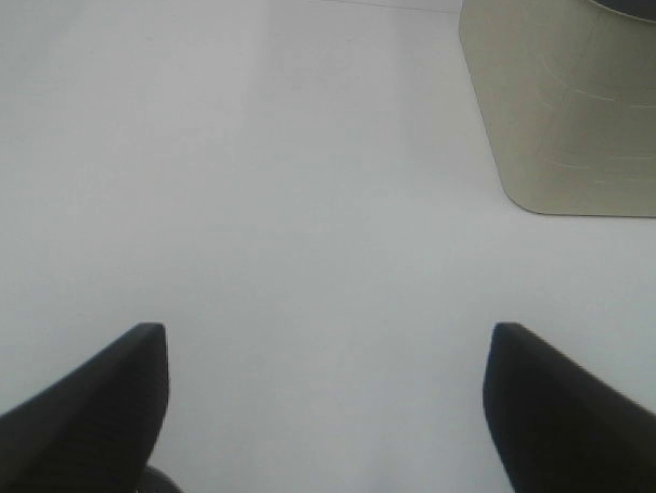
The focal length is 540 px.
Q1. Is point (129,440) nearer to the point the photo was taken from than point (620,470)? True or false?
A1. False

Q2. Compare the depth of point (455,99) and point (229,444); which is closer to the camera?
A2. Point (229,444)

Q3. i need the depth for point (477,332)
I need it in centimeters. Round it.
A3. 39 cm

